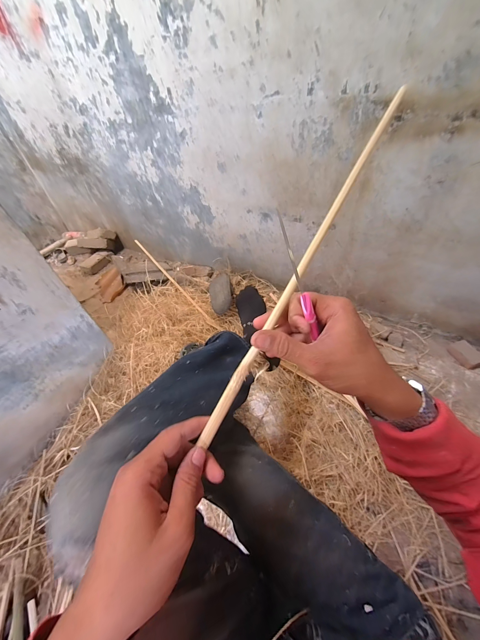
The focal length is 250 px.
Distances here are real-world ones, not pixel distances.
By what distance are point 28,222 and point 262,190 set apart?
1723 millimetres

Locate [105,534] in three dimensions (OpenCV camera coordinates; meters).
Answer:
(-0.095, 0.150, 0.179)

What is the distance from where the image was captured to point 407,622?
1.108 feet

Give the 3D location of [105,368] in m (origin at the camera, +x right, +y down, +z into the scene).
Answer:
(-0.544, 0.195, 1.029)

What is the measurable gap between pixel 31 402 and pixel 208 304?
76.0cm

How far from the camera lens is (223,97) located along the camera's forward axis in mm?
868

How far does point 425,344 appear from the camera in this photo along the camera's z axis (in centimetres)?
102.8

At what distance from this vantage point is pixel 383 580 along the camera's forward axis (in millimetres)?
362

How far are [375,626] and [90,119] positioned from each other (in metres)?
1.823

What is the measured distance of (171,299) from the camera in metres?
1.222

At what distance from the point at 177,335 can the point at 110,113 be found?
3.365 feet

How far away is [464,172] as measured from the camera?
69.9 cm

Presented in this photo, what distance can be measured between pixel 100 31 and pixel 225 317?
3.754 feet

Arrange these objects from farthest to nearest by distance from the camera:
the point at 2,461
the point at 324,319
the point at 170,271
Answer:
the point at 170,271 > the point at 2,461 > the point at 324,319

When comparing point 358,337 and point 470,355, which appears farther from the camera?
point 470,355

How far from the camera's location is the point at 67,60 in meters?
1.050

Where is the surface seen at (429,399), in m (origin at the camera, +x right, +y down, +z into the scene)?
(0.191, 0.080, 0.256)

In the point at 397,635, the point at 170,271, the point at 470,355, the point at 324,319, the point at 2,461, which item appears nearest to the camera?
the point at 324,319

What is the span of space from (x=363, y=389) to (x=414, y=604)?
0.383m

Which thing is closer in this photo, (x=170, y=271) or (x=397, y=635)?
(x=397, y=635)

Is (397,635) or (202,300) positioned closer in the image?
(397,635)

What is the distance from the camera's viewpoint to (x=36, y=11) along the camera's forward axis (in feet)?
3.223

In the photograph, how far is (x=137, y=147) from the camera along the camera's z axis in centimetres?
117.0
